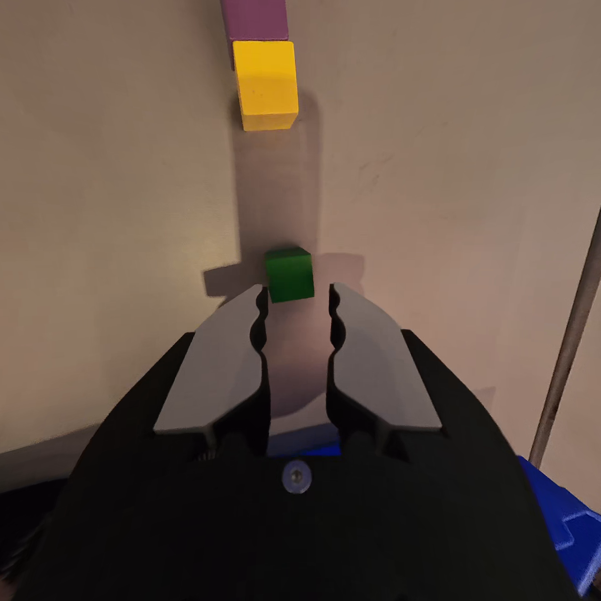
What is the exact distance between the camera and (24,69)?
108 mm

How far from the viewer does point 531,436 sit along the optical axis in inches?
11.01

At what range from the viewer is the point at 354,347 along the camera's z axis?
8.7 cm

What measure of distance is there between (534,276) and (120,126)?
0.297 meters

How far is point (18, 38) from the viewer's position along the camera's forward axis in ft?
0.344

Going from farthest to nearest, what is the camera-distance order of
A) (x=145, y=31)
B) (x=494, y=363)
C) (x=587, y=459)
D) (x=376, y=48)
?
(x=587, y=459) > (x=494, y=363) > (x=376, y=48) > (x=145, y=31)

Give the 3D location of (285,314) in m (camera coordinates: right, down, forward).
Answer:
(-0.010, 0.009, 0.171)

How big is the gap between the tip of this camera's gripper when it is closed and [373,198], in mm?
75

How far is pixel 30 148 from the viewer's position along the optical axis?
11.7cm

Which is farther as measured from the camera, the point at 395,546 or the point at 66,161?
the point at 66,161

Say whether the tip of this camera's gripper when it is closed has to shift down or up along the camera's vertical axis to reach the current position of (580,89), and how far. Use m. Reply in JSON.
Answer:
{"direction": "up", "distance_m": 0.129}

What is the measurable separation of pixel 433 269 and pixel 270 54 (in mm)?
156

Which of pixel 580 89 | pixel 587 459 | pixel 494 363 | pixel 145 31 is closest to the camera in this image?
pixel 145 31

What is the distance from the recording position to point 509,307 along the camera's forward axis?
211 mm

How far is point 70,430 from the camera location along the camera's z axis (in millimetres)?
166

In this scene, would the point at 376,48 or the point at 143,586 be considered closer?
the point at 143,586

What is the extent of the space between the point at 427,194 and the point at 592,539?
23.9cm

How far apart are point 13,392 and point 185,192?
0.158 m

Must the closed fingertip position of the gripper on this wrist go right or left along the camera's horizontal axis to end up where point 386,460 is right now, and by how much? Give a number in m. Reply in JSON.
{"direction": "right", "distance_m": 0.019}

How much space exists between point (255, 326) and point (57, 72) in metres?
0.142

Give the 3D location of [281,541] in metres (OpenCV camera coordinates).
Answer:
(-0.003, 0.040, 0.042)

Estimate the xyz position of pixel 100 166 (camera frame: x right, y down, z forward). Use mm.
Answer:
(-99, -66, 124)

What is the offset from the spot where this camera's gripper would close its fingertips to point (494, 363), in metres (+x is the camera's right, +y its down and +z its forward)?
(0.178, 0.064, 0.085)

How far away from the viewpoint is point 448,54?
5.50 inches

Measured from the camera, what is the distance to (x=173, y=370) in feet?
0.258

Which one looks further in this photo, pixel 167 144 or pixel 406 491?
pixel 167 144

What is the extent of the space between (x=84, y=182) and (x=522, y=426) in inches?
16.60
